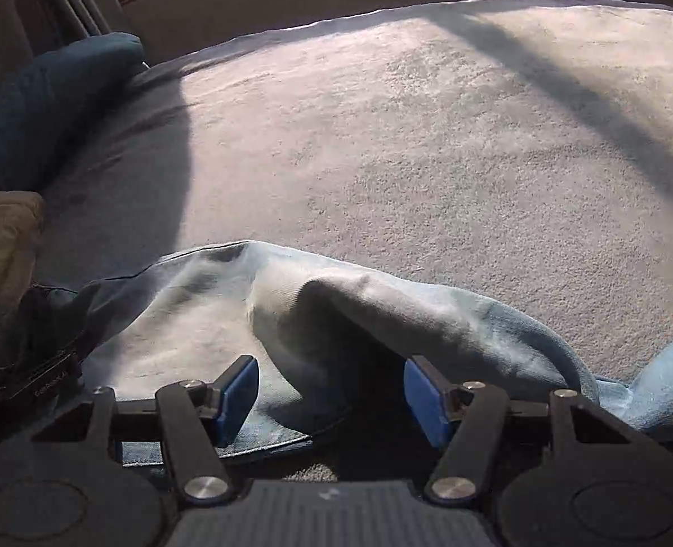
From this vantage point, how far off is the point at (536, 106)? around 15.4 inches
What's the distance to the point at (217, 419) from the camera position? around 3.5 inches
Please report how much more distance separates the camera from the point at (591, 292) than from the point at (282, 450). around 2.2 inches
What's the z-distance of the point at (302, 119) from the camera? around 18.6 inches
